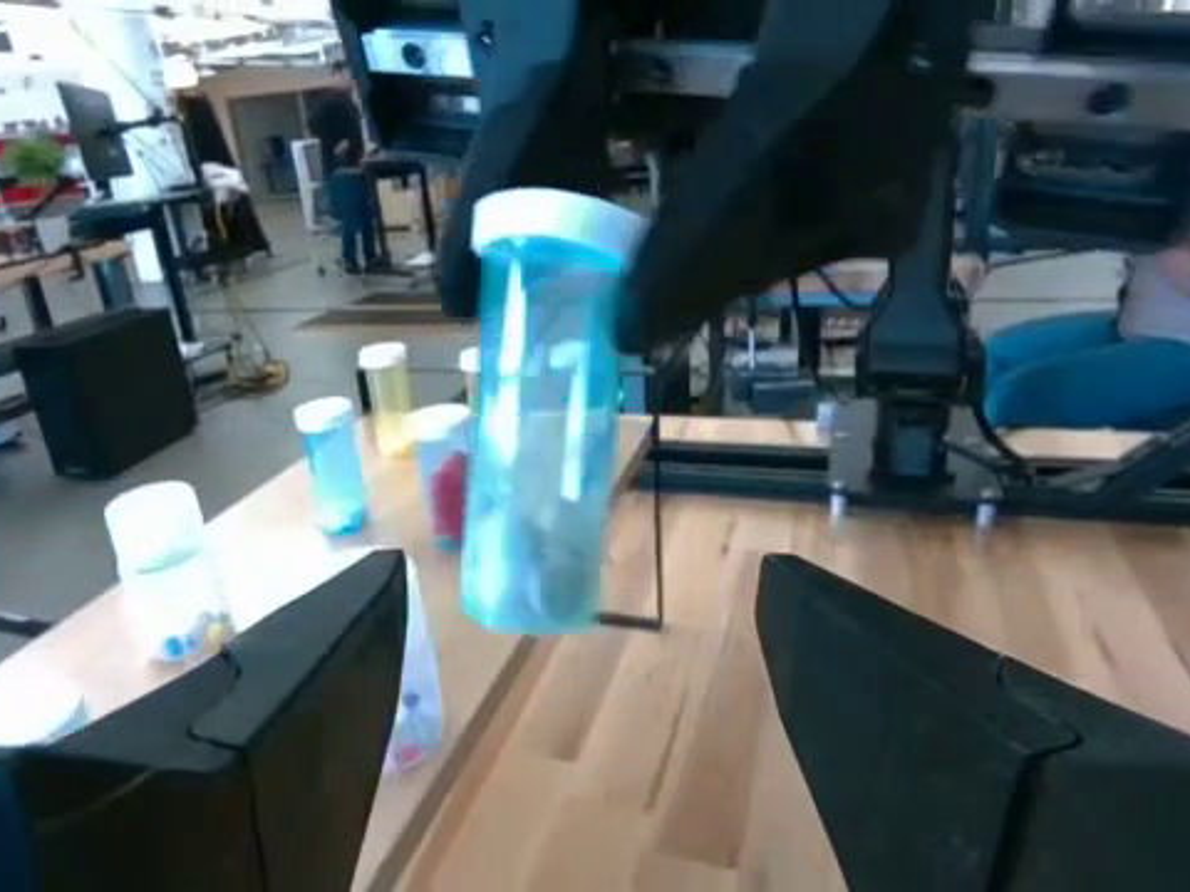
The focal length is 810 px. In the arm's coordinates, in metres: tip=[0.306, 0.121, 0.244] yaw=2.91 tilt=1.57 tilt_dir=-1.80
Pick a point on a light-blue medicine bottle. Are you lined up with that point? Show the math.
Light-blue medicine bottle: at (541, 434)
Spot straight below the gripper: below the picture
Offset right in the picture ≈ -0.006 m
Offset up in the picture ≈ 0.020 m
Picture right, in the arm's axes = (cos(yaw), sin(yaw)) = (cos(2.91), sin(2.91)) = (-0.973, 0.230)
Picture up, in the arm's axes = (-sin(yaw), cos(yaw)) = (-0.230, -0.973)
Move = offset right × picture right + offset up × picture up = -0.006 × (-0.973, 0.230) + 0.020 × (-0.230, -0.973) = (0.001, -0.021) m
New position = tip + move = (0.306, 0.121) + (0.001, -0.021) = (0.307, 0.100) m
Distance to move = √(0.001² + (-0.021)²) = 0.021 m
Lined up (within 0.02 m)? 0.021 ≥ 0.02, so no
